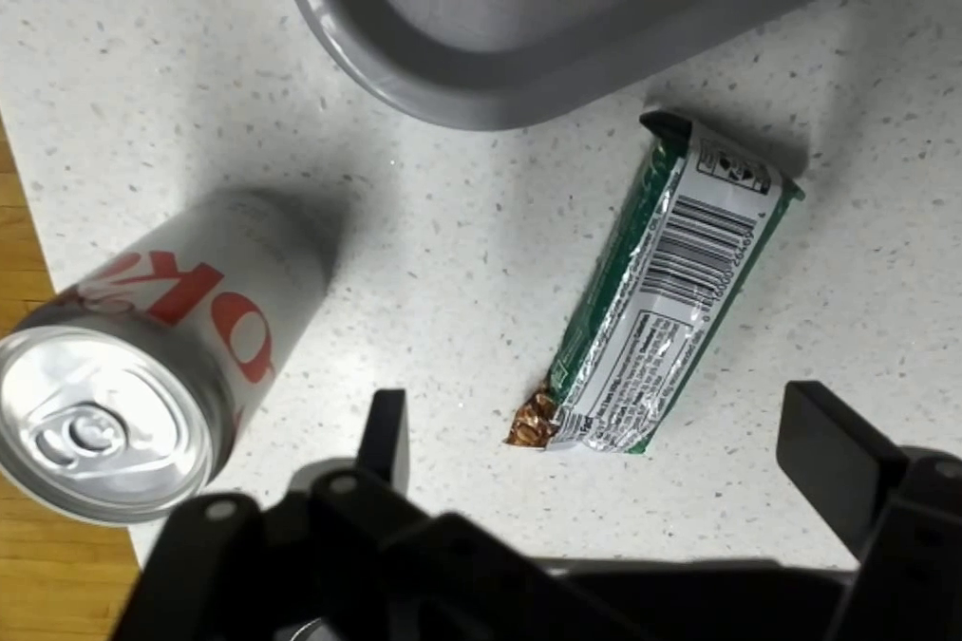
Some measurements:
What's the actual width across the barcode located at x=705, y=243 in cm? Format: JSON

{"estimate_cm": 2.5}

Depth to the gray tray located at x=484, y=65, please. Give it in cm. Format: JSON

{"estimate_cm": 20.7}

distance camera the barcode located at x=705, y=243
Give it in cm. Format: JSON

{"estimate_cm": 21.1}

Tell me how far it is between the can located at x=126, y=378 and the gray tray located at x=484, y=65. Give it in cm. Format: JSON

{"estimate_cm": 13.3}

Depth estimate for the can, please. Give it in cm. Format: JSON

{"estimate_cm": 14.9}

